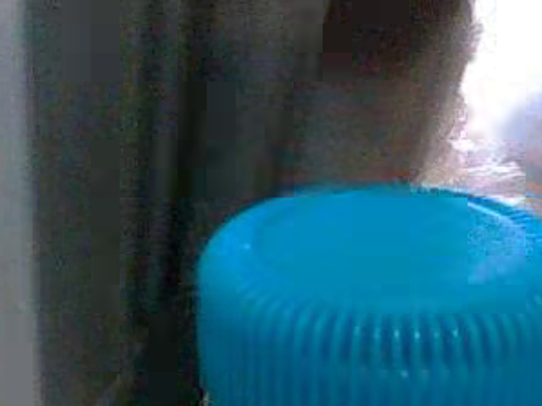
Q: Please report the distance between the lens and the bottle located at (388, 394). Use a full sentence.
A: The range from the camera to the bottle located at (388, 394) is 2.1 inches.
Q: Please report the distance between the lens and the point at (363, 243). Use a full sentence.
A: The range from the camera to the point at (363, 243) is 2.6 inches.
Q: Please report the distance between the lens and the point at (430, 394). Use a full sentence.
A: The range from the camera to the point at (430, 394) is 2.1 inches.
